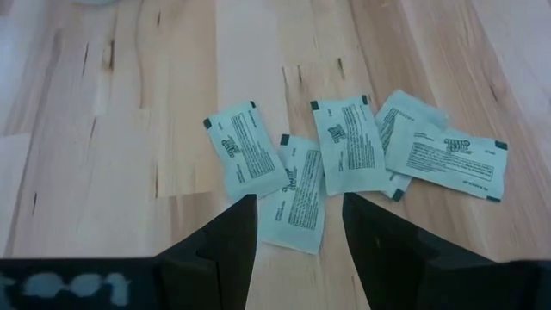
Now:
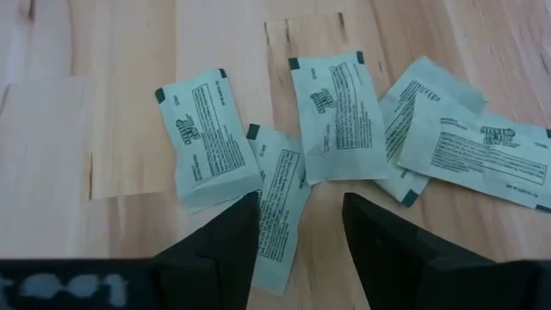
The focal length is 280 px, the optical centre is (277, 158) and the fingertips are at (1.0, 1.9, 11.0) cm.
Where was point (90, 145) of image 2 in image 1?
[156, 158]
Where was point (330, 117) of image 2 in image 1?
[343, 145]
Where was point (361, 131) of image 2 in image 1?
[366, 155]
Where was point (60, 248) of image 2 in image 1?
[134, 235]
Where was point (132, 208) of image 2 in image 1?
[187, 205]
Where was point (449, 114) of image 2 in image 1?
[420, 129]
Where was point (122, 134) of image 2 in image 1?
[180, 151]
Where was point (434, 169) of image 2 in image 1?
[409, 169]
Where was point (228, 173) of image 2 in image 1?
[263, 175]
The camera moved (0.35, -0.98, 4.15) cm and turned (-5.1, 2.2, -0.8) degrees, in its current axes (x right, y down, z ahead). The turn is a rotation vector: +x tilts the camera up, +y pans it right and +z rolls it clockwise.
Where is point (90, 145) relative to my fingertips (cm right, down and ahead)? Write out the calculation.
Match in image 1: (156, 158)
Lens distortion: small
Corrected for the turn = (156, 158) rotated by (5.1, -2.2, 0.8) degrees = (143, 131)
Disparity in x = 143 − 90 = 53 px
Pixels from centre = 143 − 277 = -134 px
Depth = (focal length × move right − pixels from centre × move ahead) / disparity = (280 × 0.35 − (-134) × 4.15) / 53 = (98 − (-556.1)) / 53 = 654.1 / 53 = 12.3 cm
Right of the camera = (x − centre x) × depth / focal length = (90 − 277) × 12.3 / 280 = -8.2 cm
Down from the camera = (y − centre y) × depth / focal length = (145 − 158) × 12.3 / 280 = -0.6 cm
Offset = (right, down, depth) − fingertips = (-8.2, -0.6, 12.3) − (1.0, 1.9, 11.0) = (-9.2, -2.5, 1.3) cm
Between the fingers? no
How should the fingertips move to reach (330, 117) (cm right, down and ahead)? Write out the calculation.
Match in image 1: (343, 145)
Lens distortion: small
Corrected for the turn = (343, 145) rotated by (5.1, -2.2, 0.8) degrees = (333, 121)
Disparity in y = 121 − 117 = 4 px, too small to triangulate
Depth by eye ≈ 11.5 cm
Right of the camera = (x − centre x) × depth / focal length = (330 − 277) × 11.5 / 280 = 2.2 cm
Down from the camera = (y − centre y) × depth / focal length = (117 − 158) × 11.5 / 280 = -1.7 cm
Offset = (right, down, depth) − fingertips = (2.2, -1.7, 11.5) − (1.0, 1.9, 11.0) = (1.2, -3.6, 0.5) cm
Between the fingers? no
